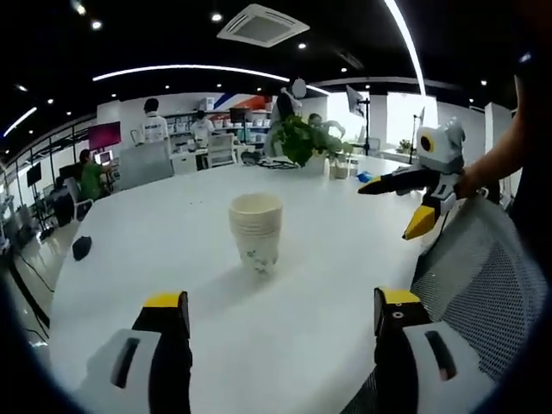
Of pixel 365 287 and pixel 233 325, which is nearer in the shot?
pixel 233 325

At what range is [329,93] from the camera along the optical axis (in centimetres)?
533.5

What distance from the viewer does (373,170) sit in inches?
42.87

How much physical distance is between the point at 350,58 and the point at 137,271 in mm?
5017

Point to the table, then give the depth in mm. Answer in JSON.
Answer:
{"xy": [329, 285], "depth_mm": 250}

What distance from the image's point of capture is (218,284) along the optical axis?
251mm

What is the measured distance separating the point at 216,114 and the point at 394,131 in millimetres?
5465

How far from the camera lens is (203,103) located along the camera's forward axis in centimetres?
464.2

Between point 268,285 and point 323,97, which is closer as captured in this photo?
point 268,285

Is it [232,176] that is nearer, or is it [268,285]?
[268,285]

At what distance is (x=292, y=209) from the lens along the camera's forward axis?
20.18 inches

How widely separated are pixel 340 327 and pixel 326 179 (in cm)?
71.2

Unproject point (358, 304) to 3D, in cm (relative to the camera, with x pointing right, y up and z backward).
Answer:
(10.7, -13.5, -20.8)

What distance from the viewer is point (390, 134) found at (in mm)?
4390

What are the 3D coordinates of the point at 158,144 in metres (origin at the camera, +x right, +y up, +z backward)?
(-1.057, 0.537, -1.255)

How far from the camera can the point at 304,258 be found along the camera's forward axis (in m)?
0.313

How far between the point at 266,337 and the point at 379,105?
621.8 cm

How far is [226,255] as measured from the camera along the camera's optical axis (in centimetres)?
31.9
